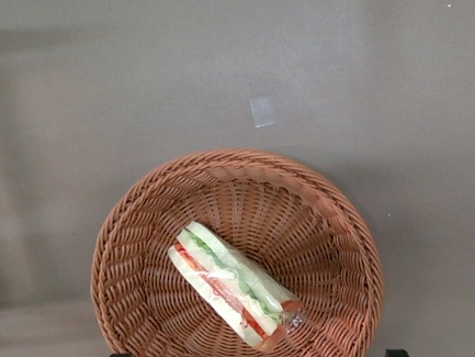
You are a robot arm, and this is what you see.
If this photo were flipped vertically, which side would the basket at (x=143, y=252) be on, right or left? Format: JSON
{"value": "left"}
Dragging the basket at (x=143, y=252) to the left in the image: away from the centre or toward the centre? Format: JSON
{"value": "away from the centre"}
